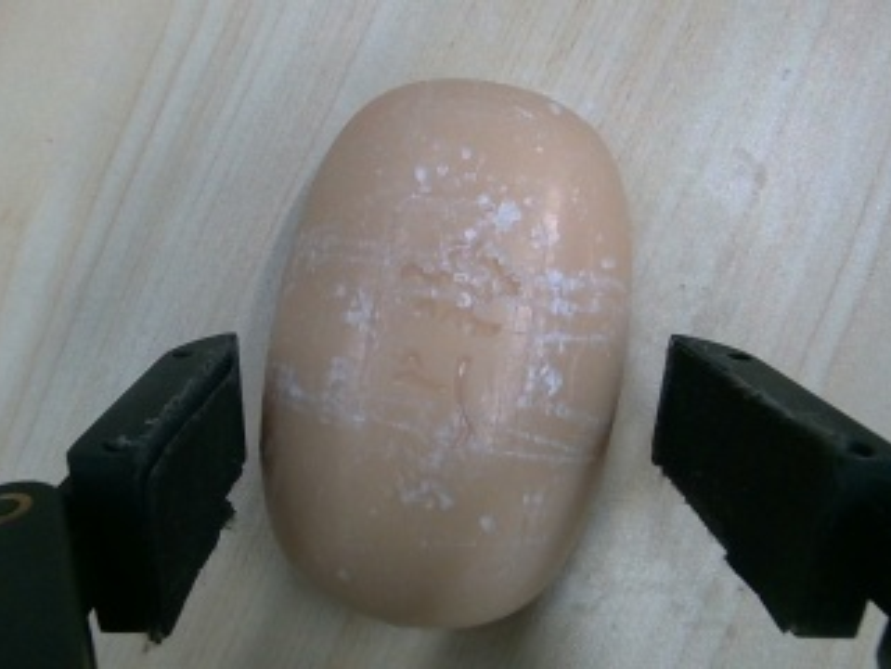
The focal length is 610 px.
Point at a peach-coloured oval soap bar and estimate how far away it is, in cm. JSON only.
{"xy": [449, 338], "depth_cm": 9.1}
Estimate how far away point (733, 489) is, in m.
0.079
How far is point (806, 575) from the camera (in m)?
0.067
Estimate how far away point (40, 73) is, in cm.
12.5
